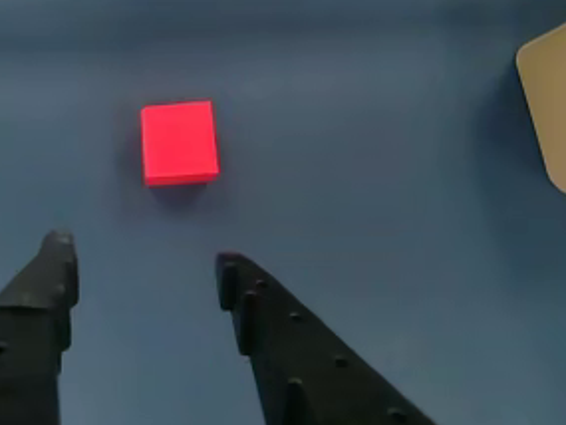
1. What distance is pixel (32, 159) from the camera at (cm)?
approx. 29.7 cm
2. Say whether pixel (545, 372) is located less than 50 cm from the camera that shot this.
yes
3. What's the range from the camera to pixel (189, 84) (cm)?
approx. 31.0 cm
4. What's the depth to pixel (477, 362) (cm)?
approx. 30.1 cm
